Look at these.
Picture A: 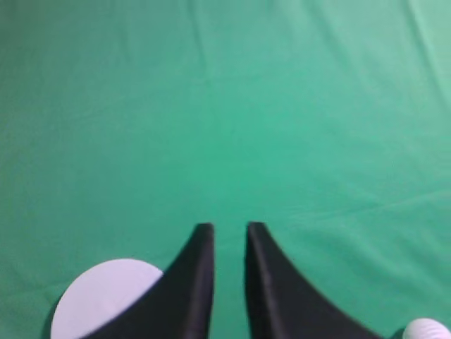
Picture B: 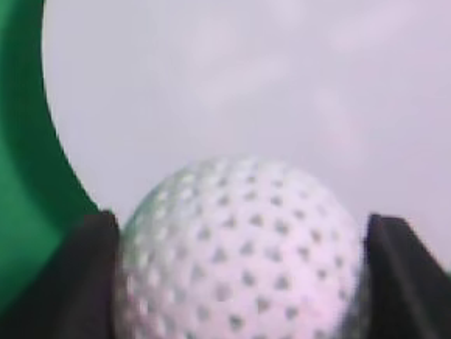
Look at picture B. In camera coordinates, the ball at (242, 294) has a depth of 4.1 inches.
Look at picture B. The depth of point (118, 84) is 7.1 inches.
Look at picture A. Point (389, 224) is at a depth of 12.9 inches.
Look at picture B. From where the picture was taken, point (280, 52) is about 6.9 inches away.
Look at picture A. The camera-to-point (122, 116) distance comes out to 14.5 inches.
